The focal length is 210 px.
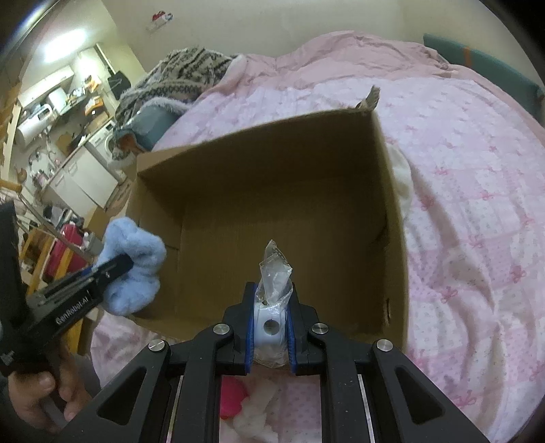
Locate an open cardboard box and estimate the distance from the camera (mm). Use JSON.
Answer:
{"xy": [259, 143], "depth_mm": 185}

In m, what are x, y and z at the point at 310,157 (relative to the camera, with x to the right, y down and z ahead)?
(0.041, -0.081, 0.202)

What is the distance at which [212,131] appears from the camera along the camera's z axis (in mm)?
519

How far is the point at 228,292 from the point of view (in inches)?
9.77

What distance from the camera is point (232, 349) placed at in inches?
2.84

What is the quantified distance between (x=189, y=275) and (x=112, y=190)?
2820 mm

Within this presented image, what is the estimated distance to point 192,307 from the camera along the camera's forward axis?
0.264 meters

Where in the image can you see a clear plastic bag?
[273, 289]

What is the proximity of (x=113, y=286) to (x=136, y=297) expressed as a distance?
0.027m

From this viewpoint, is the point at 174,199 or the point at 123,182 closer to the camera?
the point at 174,199

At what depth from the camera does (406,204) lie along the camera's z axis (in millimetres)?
230

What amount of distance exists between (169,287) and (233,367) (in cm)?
25.0

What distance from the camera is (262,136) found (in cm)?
17.5

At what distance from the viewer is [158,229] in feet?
0.876

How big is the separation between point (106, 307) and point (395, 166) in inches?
14.94

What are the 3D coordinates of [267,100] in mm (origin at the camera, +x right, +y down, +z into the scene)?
(-12, -483, 631)

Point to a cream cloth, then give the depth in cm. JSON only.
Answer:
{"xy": [402, 177], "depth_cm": 23.2}

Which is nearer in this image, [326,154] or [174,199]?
[326,154]

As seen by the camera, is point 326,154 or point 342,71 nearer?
point 326,154

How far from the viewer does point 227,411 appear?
14.5 cm
